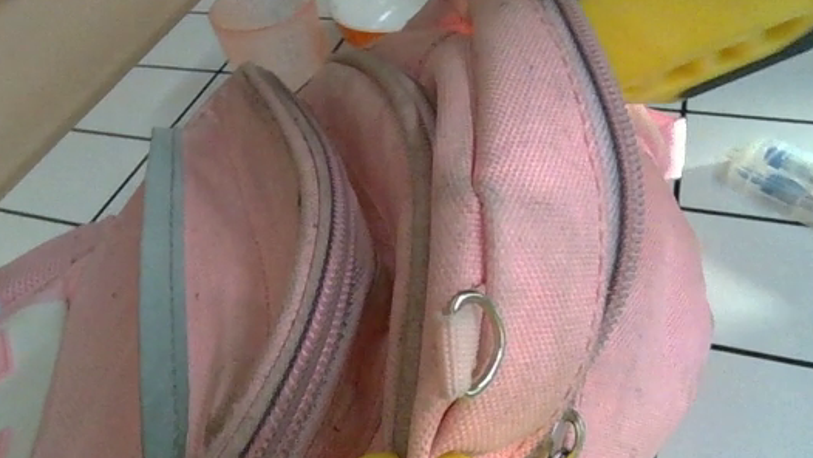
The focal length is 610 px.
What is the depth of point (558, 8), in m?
0.108
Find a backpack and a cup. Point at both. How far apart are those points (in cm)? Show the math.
Backpack: pixel (428, 256), depth: about 9.9 cm
Cup: pixel (285, 8), depth: about 45.2 cm
Difference in the image plane: about 21.0 cm
Depth difference = 45.2 - 9.9 = 35.3 cm
Straight-line distance = sqrt(difference in the image plane^2 + depth difference^2) = sqrt(21.0^2 + 35.3^2) = 41.1 cm
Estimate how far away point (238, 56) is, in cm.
43.6
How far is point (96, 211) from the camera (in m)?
0.462
